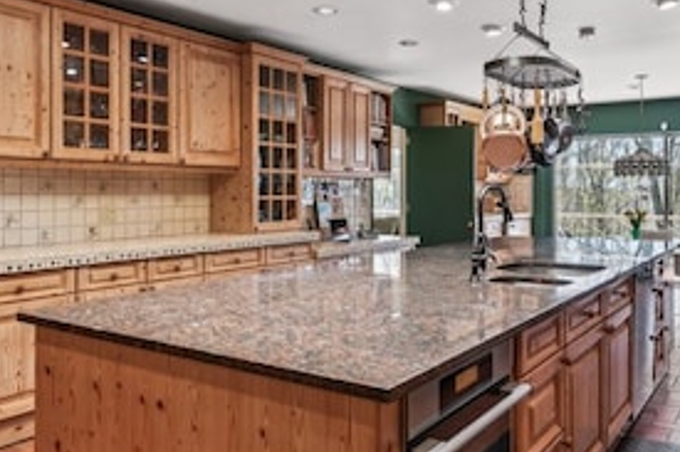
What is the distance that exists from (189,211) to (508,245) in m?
2.49

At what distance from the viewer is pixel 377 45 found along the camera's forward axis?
5226mm

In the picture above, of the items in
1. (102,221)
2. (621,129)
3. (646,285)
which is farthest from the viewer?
(621,129)

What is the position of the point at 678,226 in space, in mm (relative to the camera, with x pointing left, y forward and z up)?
(-4747, 9025, 36)

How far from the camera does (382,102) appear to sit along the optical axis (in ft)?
21.9

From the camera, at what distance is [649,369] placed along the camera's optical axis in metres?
3.54

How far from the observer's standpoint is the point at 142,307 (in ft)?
6.69

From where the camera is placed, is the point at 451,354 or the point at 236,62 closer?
the point at 451,354

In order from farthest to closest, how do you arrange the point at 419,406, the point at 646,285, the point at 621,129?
the point at 621,129 → the point at 646,285 → the point at 419,406

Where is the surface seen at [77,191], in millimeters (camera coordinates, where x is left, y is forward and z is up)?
(1724, 4246, 245)

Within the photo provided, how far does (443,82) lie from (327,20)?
9.23 ft

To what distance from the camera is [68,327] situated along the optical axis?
1.80m

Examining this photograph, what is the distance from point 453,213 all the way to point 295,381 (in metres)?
6.36

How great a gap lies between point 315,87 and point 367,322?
4137 mm

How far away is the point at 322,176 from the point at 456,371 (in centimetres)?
431

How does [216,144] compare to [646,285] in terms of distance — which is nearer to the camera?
[646,285]

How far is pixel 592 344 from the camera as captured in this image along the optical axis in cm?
250

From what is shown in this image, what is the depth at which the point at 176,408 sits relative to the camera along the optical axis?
1602mm

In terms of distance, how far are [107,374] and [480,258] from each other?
166 cm

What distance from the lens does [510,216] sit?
27.5 feet

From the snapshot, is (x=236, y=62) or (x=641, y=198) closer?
(x=236, y=62)

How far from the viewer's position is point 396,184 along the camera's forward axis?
7.59m

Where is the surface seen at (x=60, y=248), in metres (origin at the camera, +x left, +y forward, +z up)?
(1.64, 3.81, -0.11)
